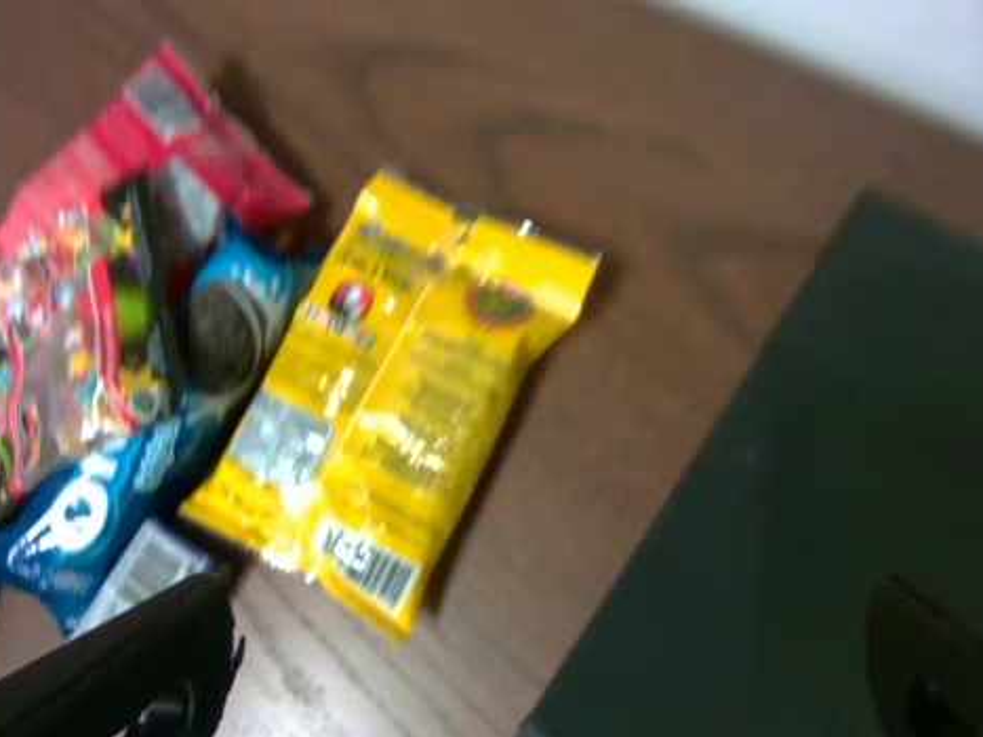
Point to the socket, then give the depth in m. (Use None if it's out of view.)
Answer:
None
